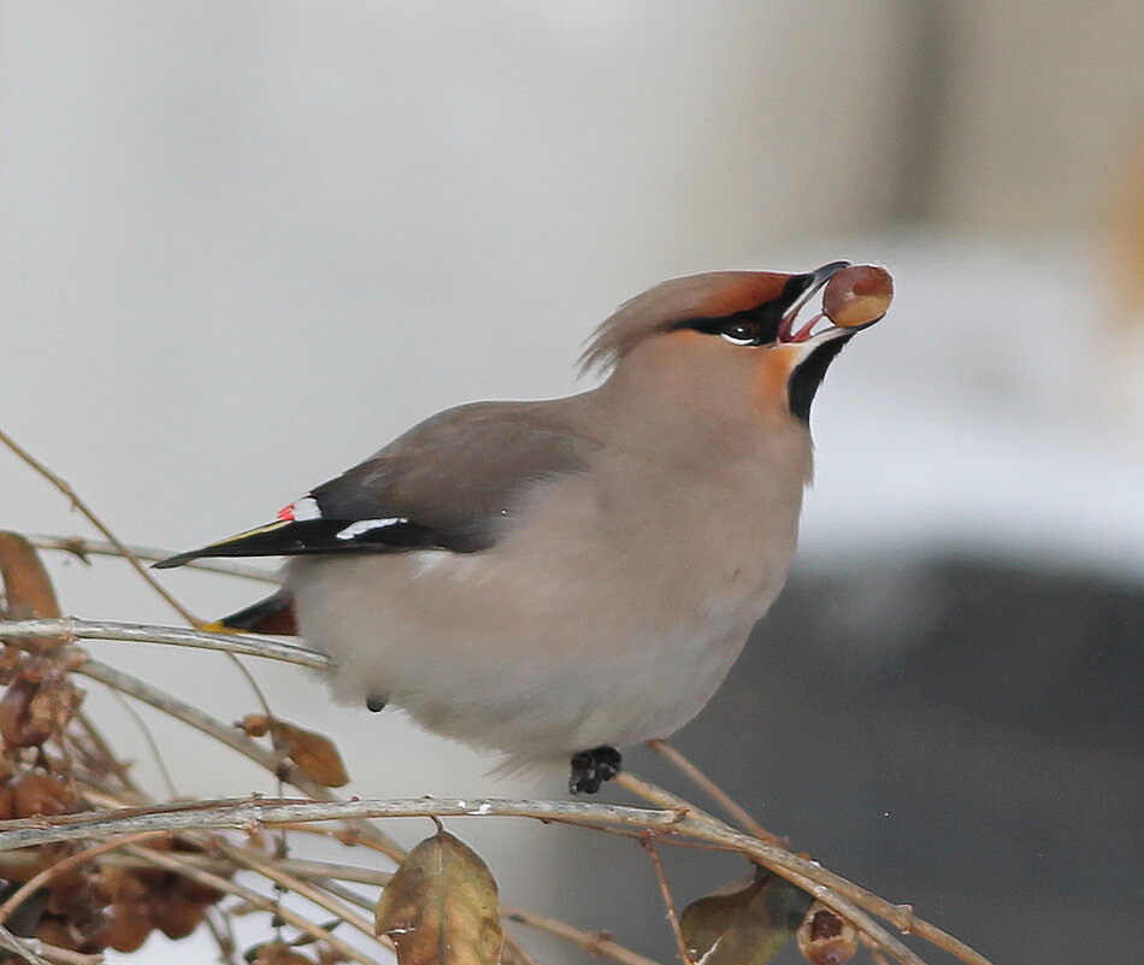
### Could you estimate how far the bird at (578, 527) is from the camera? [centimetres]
54.8cm

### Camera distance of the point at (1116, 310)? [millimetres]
740mm

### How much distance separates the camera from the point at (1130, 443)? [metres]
0.734m

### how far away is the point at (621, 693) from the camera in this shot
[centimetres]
53.4cm

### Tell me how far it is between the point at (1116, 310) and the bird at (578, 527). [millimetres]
260mm

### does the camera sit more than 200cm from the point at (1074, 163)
nope

